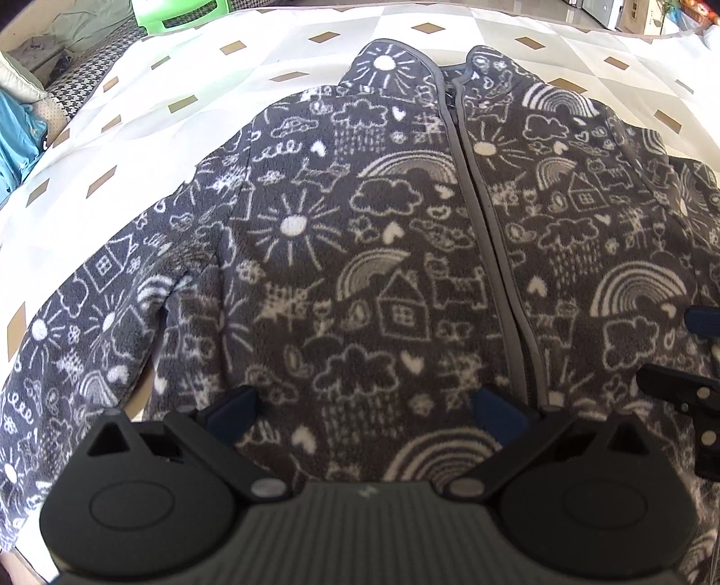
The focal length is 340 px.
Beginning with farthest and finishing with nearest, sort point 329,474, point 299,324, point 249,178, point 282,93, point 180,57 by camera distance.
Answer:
1. point 180,57
2. point 282,93
3. point 249,178
4. point 299,324
5. point 329,474

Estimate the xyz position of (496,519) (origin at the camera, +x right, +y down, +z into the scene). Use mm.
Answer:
(24, 39, 49)

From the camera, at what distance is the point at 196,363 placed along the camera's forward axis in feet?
0.487

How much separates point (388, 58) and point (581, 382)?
0.859ft

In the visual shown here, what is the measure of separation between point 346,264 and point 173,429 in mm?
126

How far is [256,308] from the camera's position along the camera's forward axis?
0.163 metres

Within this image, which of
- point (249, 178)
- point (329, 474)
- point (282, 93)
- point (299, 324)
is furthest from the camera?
point (282, 93)

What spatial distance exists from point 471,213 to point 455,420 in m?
0.117

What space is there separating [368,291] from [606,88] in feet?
1.514

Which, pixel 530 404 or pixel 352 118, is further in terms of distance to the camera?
pixel 352 118

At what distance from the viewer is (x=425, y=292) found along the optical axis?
16.8 cm

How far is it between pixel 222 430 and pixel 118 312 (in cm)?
13.1

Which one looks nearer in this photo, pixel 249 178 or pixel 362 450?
pixel 362 450

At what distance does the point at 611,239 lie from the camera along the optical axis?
0.543 feet

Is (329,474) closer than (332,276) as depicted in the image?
Yes

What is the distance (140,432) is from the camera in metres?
0.075

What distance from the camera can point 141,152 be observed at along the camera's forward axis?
0.906 ft

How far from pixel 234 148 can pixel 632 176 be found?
312 millimetres

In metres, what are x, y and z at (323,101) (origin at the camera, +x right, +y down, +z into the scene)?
(-0.033, -0.154, 0.212)

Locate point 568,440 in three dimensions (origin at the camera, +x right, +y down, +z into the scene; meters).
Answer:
(0.056, 0.037, 0.076)

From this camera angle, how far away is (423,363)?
151 millimetres

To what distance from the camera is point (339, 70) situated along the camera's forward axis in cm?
34.6

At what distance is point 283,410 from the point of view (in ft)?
0.474
